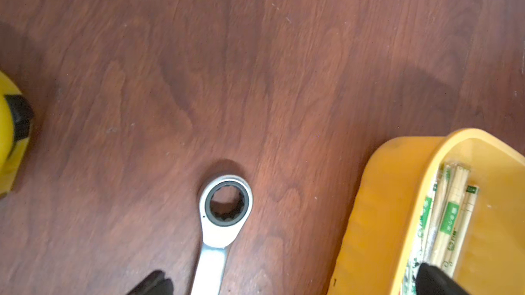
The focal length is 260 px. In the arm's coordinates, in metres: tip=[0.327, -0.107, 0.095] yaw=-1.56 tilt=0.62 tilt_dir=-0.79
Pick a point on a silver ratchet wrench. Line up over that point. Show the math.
Silver ratchet wrench: at (216, 223)
Spot straight below the gripper: (245, 207)
Offset right in the picture ≈ -0.017 m
Offset up in the picture ≈ -0.006 m
Picture right, in the arm's axes = (cos(yaw), sin(yaw)) = (cos(-1.56), sin(-1.56)) = (0.011, -1.000)
Picture up, in the arm's axes = (-sin(yaw), cos(yaw)) = (1.000, 0.011)
Move = offset right * picture right + offset up * picture up = -0.017 * (0.011, -1.000) + (-0.006) * (1.000, 0.011) = (-0.006, 0.017) m
Goal = tip + move = (0.327, -0.107) + (-0.006, 0.017) = (0.321, -0.090) m
Length of the move = sqrt((-0.006)^2 + 0.017^2) = 0.018 m
Lined up already (within 0.02 m)? 0.018 < 0.02, so yes
